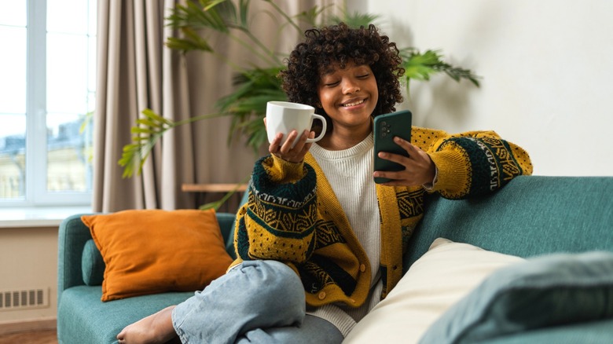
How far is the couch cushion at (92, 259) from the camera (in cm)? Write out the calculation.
Endpoints: (92, 239), (92, 286)
Physical size ≈ 15.6 cm
Apparent size = 286 − 239 = 47 px
Focal length ≈ 610 px
Depth = focal length × physical size ÷ apparent size = 610 × 15.6 ÷ 47 = 202.5 cm
